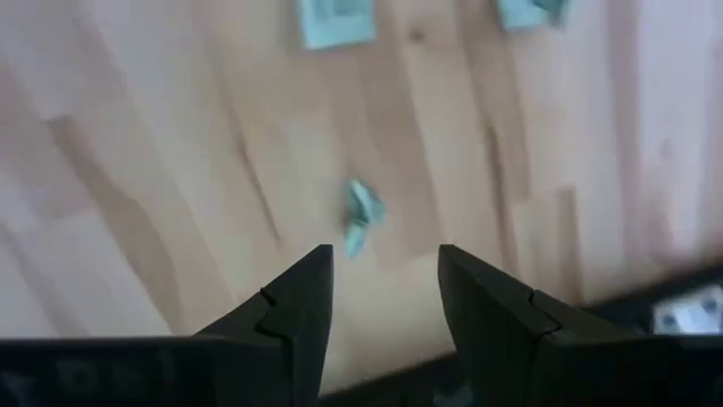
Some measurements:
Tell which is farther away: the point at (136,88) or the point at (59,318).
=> the point at (59,318)
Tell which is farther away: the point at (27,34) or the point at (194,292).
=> the point at (194,292)
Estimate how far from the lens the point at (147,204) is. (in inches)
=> 7.7 inches
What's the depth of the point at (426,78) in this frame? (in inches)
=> 7.6 inches
